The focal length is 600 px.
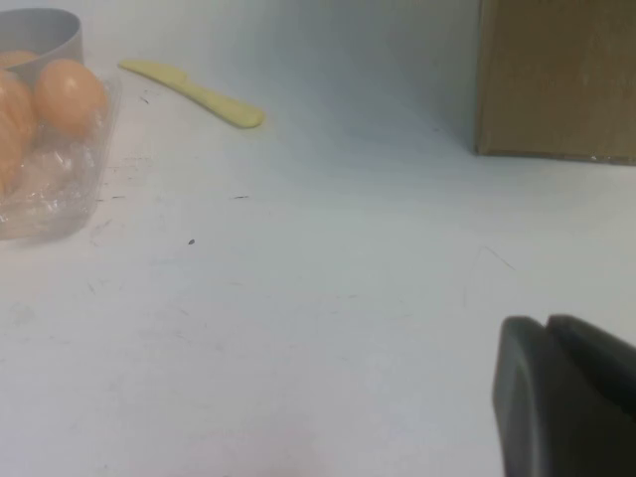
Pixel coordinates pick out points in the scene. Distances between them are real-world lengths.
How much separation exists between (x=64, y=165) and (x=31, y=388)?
163 millimetres

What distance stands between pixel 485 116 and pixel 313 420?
8.22 inches

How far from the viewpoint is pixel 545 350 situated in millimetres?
97

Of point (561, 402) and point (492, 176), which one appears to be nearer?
point (561, 402)

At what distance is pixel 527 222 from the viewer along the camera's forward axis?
12.86 inches

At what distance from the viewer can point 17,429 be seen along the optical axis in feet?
0.843

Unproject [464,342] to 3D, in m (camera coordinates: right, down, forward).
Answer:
(0.069, 0.044, 0.271)

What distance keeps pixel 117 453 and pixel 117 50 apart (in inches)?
15.89

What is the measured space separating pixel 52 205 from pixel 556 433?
1.144 feet

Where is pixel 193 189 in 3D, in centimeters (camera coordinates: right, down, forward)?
(-7.3, -3.5, 37.5)

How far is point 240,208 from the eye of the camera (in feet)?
1.171

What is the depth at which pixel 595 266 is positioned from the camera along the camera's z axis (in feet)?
0.978

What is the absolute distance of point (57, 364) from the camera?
11.08 inches

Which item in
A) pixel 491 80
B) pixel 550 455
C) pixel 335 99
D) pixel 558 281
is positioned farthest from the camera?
pixel 335 99

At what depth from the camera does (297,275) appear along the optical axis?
12.24 inches

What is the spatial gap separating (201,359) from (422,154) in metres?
0.195

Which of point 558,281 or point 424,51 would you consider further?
point 424,51

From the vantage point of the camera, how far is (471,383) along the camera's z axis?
10.03 inches

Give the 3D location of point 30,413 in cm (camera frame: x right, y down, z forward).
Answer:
(-12.1, 7.3, 26.2)

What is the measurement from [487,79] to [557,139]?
0.057m

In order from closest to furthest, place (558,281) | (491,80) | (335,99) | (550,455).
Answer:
1. (550,455)
2. (558,281)
3. (491,80)
4. (335,99)

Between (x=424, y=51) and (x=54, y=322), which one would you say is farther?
(x=424, y=51)

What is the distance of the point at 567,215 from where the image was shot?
328mm
